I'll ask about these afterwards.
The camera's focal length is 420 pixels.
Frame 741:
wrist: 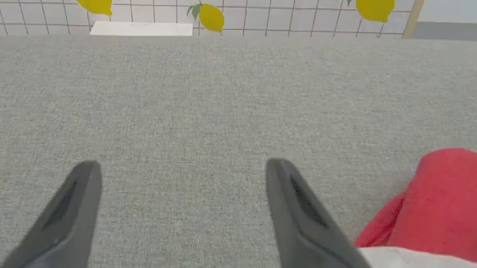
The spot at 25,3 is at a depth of 84.5 centimetres.
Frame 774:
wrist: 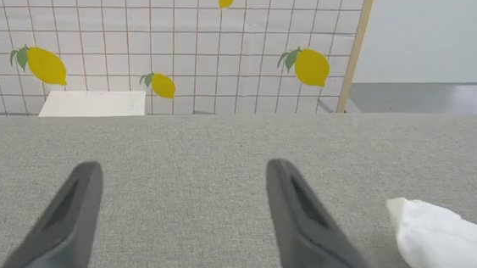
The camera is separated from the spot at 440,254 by 24.3 centimetres.
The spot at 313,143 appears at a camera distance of 40.2 centimetres.
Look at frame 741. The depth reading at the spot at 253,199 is 23.4 centimetres.
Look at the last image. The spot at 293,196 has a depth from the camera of 9.4 centimetres.
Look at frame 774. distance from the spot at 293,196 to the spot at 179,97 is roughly 88.2 centimetres
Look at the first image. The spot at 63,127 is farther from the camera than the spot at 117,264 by 7.5 centimetres.
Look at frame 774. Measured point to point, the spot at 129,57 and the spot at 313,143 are 59.8 centimetres apart.
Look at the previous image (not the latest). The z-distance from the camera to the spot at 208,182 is 23.9 centimetres.
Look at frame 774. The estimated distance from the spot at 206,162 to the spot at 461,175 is 21.1 centimetres.
